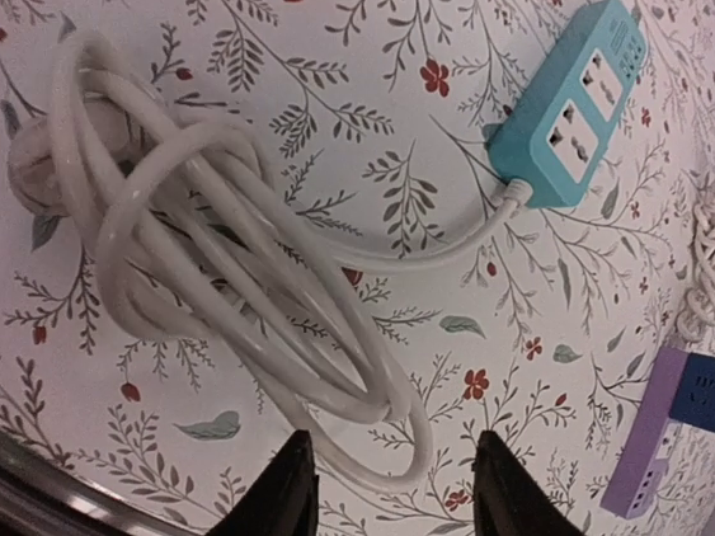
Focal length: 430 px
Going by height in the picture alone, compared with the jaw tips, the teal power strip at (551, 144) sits higher.
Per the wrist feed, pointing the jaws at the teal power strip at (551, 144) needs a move up.
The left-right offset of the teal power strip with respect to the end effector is 8cm to the right.
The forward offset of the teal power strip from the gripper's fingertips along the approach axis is 14cm.
